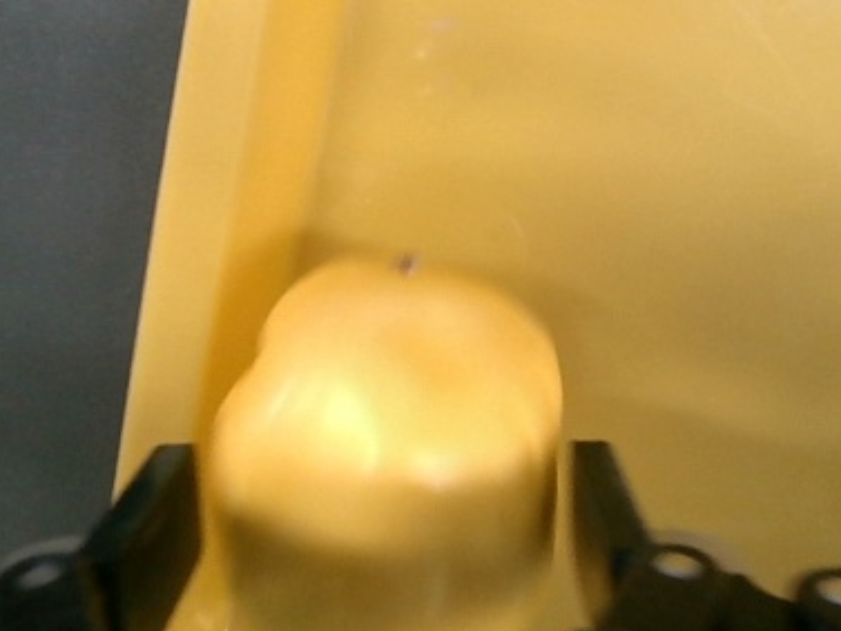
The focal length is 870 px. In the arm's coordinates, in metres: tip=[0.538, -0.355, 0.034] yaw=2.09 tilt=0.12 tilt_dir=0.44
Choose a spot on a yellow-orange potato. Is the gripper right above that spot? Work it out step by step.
Yellow-orange potato: at (391, 424)
Where the gripper would land: (385, 516)
Offset right in the picture ≈ 0.003 m
Offset up in the picture ≈ 0.028 m
Picture right, in the arm's axes = (cos(yaw), sin(yaw)) = (cos(2.09), sin(2.09)) = (-0.496, 0.868)
Picture up, in the arm's axes = (-sin(yaw), cos(yaw)) = (-0.868, -0.496)
Move = offset right * picture right + offset up * picture up = 0.003 * (-0.496, 0.868) + 0.028 * (-0.868, -0.496) = (-0.026, -0.011) m
Goal = tip + move = (0.538, -0.355) + (-0.026, -0.011) = (0.512, -0.366) m
Length of the move = sqrt((-0.026)^2 + (-0.011)^2) = 0.028 m
Lined up (within 0.02 m)? 0.028 >= 0.02, so no
